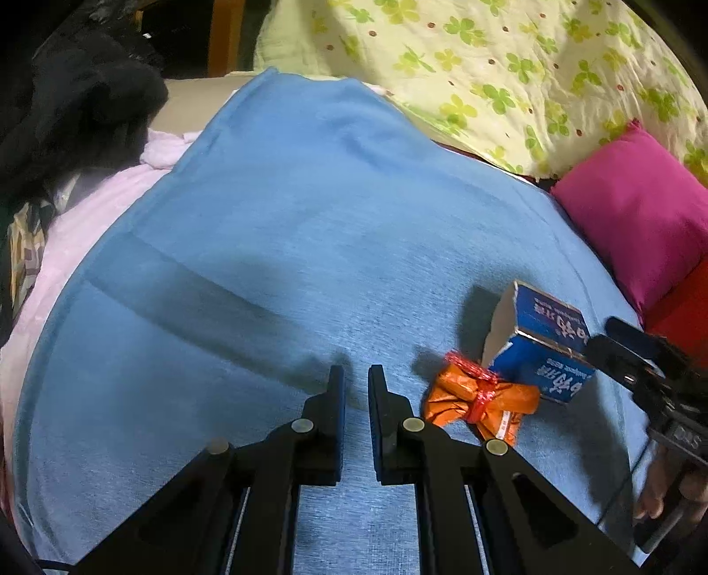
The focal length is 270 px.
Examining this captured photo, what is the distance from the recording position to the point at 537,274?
0.24m

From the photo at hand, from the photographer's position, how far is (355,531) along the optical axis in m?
0.10

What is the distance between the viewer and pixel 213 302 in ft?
0.51

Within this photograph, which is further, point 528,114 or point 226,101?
point 528,114

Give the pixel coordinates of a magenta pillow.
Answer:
[637, 212]

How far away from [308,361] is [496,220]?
286 mm

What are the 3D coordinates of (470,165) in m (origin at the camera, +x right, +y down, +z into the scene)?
(0.212, -0.249, 0.411)

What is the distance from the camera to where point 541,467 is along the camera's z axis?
0.407ft

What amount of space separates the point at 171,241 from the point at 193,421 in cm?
14.5

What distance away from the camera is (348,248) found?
0.21 m

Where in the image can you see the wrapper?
(478, 398)

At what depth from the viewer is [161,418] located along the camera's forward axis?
0.356ft

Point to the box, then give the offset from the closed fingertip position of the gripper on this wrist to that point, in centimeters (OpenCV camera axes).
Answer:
(540, 345), offset (11.7, -0.8, 0.7)

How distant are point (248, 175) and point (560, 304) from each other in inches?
12.51

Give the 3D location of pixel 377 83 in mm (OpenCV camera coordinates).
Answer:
(57, -515, 479)

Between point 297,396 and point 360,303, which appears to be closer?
point 297,396

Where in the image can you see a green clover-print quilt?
[509,67]

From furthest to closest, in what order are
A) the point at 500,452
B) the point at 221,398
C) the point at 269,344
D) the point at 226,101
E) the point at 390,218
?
1. the point at 226,101
2. the point at 390,218
3. the point at 269,344
4. the point at 221,398
5. the point at 500,452

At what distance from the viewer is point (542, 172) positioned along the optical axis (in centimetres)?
56.0

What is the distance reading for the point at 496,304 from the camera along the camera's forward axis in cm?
20.5

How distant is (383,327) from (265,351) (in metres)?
0.07
